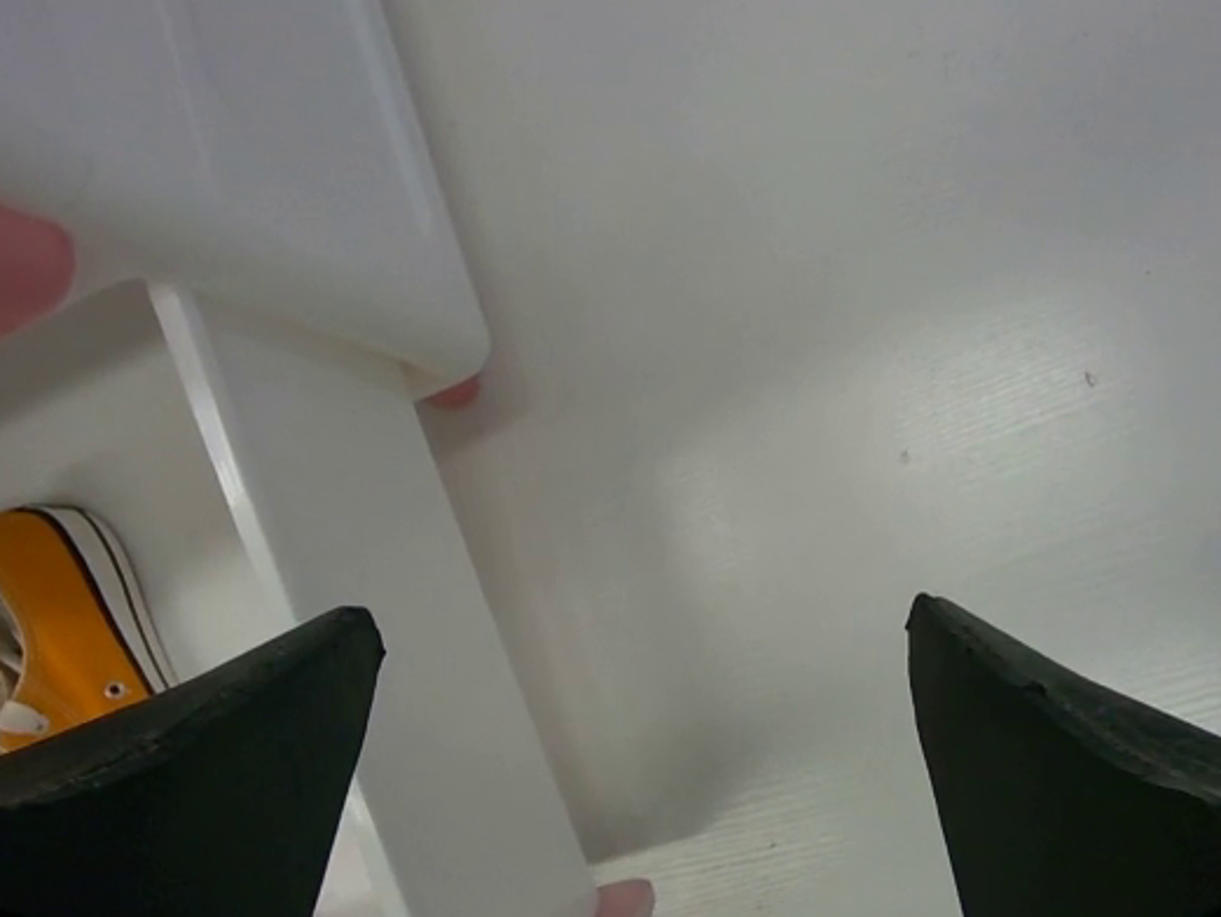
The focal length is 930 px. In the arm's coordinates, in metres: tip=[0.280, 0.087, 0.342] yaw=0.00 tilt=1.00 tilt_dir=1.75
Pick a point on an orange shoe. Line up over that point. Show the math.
Orange shoe: at (36, 581)
Spot straight below the gripper: (838, 608)
Error right in the image ≈ -0.337 m
Error up in the image ≈ 0.016 m
Image right, in the arm's axes = (cos(yaw), sin(yaw)) = (cos(0.00), sin(0.00)) = (1.000, 0.000)
Image up, in the arm's axes = (-sin(yaw), cos(yaw)) = (0.000, 1.000)
Move = error right · image right + error up · image up = -0.337 · (1.000, 0.000) + 0.016 · (0.000, 1.000) = (-0.337, 0.016) m
Goal = tip + move = (0.280, 0.087) + (-0.337, 0.016) = (-0.057, 0.103) m
Length of the move = √((-0.337)² + 0.016²) = 0.337 m
Lined up to begin with (within 0.02 m)? 0.337 ≥ 0.02, so no
